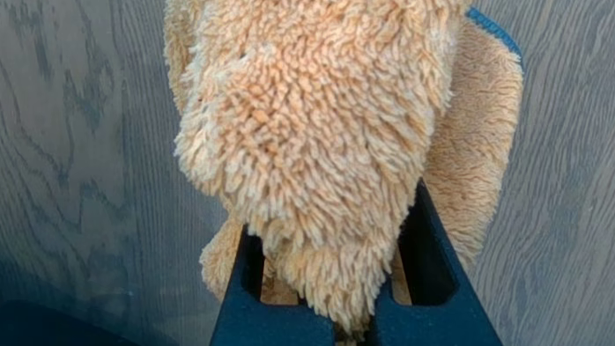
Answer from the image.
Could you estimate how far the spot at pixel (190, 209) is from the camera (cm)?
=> 48.6 cm.
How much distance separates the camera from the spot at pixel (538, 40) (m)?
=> 0.415 m.
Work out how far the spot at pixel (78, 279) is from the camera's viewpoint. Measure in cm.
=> 52.1 cm.
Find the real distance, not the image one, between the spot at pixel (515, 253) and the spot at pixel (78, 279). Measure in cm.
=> 39.7 cm.
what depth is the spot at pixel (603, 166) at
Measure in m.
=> 0.468 m.
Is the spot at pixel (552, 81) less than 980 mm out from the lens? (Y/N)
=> Y.
